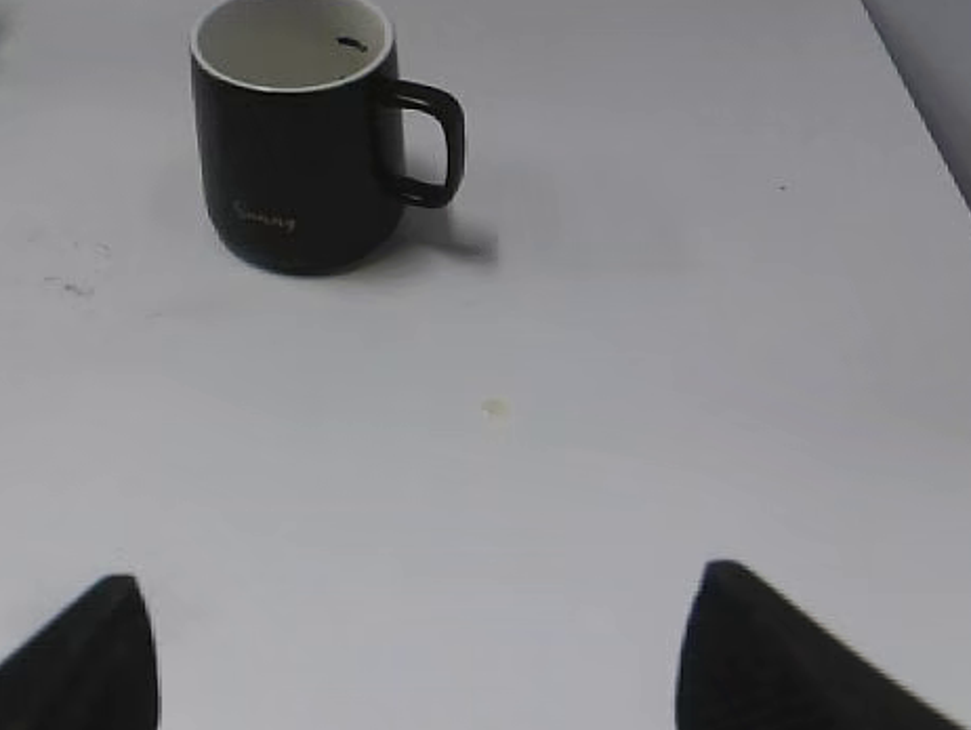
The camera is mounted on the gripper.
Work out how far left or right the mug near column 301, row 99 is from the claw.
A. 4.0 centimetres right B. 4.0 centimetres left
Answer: B
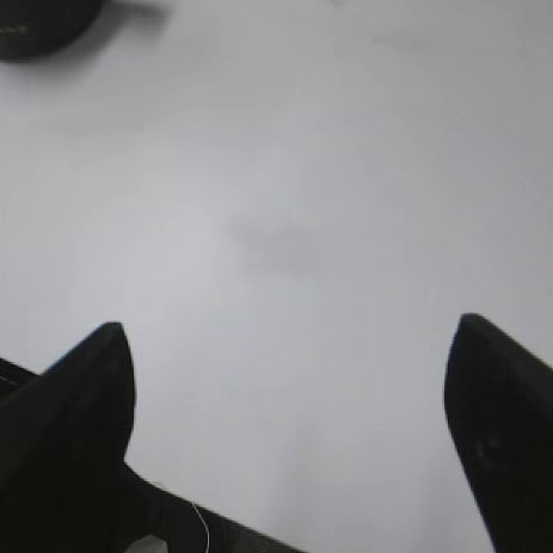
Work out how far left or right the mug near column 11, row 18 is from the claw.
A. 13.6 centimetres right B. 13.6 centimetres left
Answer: B
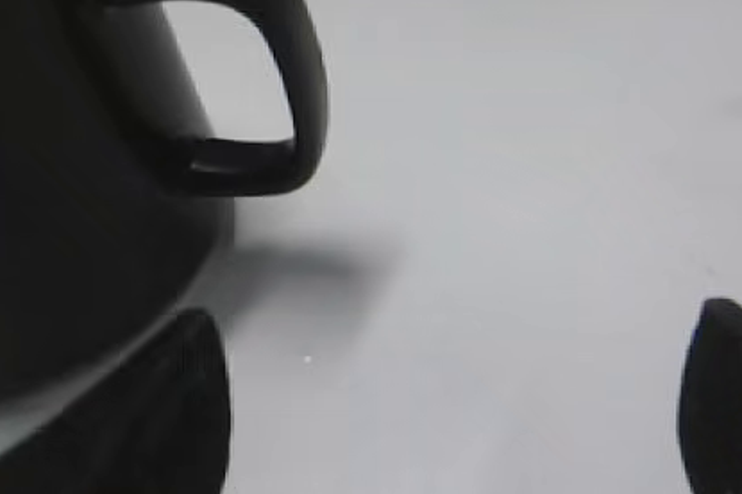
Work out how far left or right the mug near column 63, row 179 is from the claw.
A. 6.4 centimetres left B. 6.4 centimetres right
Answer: A
